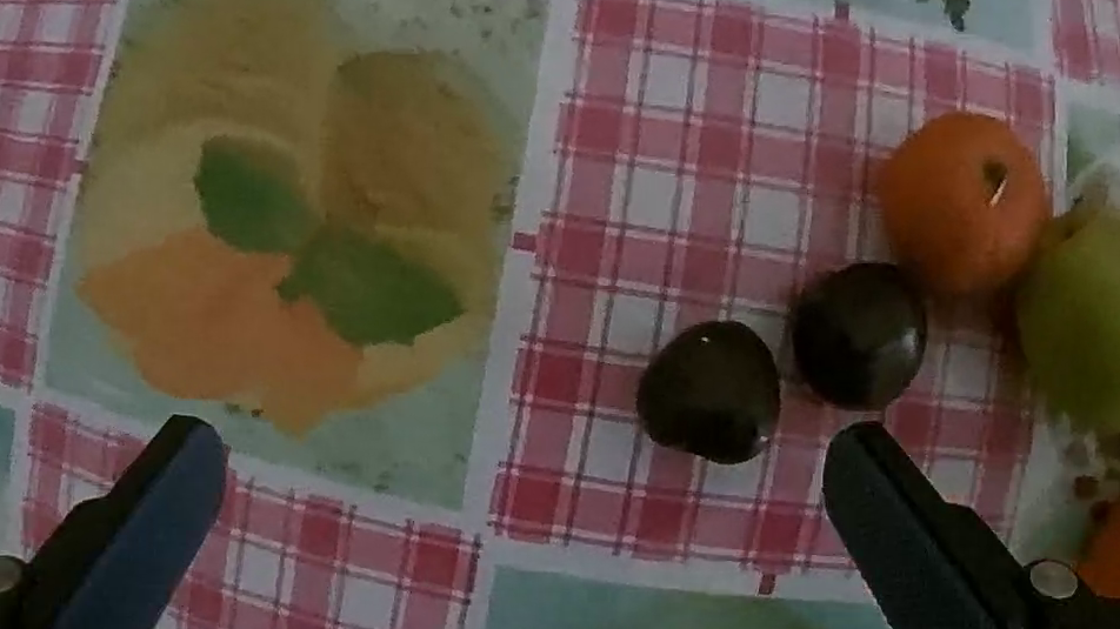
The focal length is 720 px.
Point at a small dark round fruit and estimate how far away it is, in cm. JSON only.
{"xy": [712, 388], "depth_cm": 12.3}
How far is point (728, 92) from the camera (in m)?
0.15
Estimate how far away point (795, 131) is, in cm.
14.8
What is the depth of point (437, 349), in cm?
14.7
